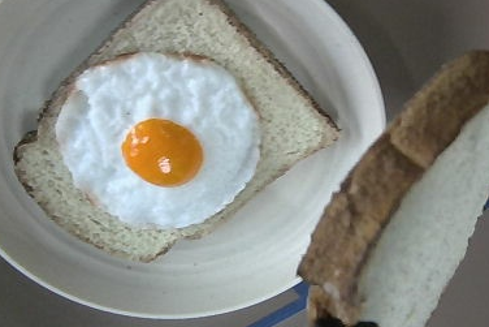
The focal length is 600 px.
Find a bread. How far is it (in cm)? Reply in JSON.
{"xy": [186, 21], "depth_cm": 25.3}
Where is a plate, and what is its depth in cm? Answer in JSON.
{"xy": [51, 18], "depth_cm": 25.3}
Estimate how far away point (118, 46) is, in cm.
25.5
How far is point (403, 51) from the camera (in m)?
0.294
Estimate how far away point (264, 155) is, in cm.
29.1
